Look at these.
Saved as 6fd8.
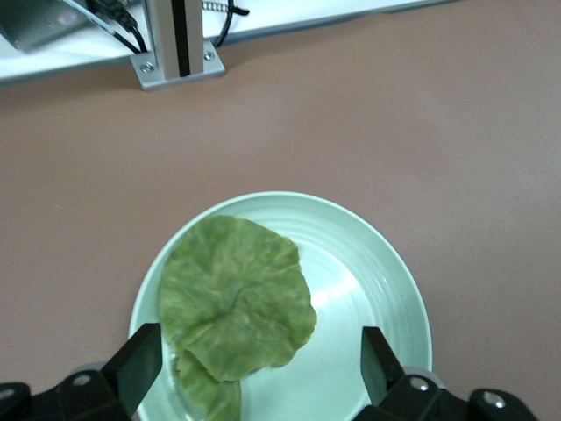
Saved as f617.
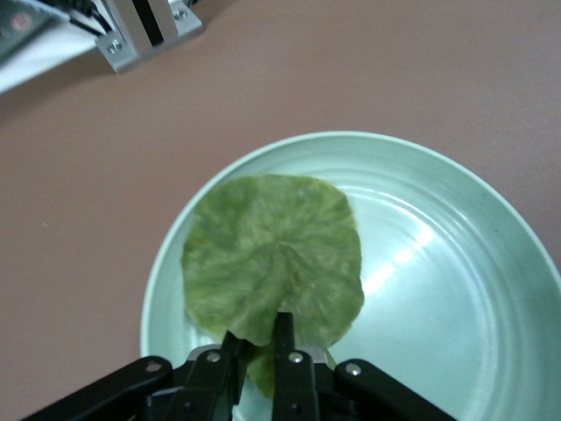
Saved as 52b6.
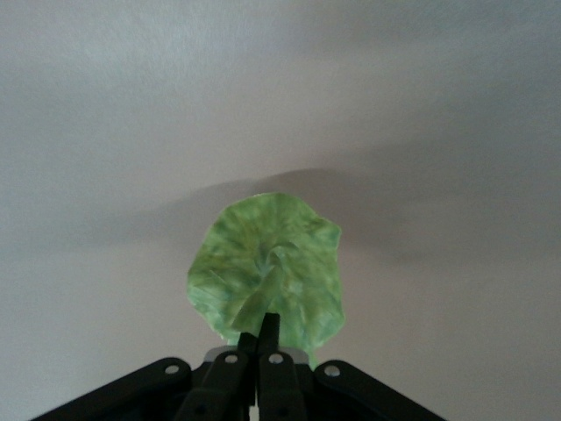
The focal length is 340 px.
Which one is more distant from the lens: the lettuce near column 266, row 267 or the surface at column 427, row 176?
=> the surface at column 427, row 176
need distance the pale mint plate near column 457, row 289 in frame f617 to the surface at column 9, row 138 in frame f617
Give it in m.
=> 0.312 m
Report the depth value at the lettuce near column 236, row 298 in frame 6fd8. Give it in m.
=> 0.235 m
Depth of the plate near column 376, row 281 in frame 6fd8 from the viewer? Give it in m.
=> 0.259 m
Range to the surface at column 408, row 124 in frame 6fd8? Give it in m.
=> 0.351 m
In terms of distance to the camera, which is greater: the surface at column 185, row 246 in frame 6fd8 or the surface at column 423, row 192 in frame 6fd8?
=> the surface at column 423, row 192 in frame 6fd8
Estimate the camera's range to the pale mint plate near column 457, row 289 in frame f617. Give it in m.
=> 0.180 m
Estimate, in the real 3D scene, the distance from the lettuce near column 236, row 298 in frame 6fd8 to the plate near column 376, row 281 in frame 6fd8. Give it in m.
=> 0.107 m
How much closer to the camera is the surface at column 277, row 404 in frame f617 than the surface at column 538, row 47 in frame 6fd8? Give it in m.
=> 0.365 m
